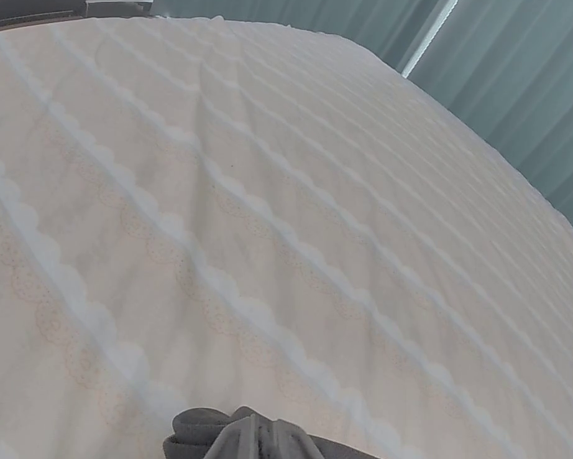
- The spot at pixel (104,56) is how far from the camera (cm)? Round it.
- 34 centimetres from the camera.
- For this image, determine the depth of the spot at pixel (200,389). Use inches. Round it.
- Roughly 6 inches from the viewpoint.
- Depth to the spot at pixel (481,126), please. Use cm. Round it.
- It's 129 centimetres away.
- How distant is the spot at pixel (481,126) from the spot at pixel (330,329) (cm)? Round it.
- Around 146 centimetres, point to point.
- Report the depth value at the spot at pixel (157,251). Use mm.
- I'd estimate 193 millimetres.
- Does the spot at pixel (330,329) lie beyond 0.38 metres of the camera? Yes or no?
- No
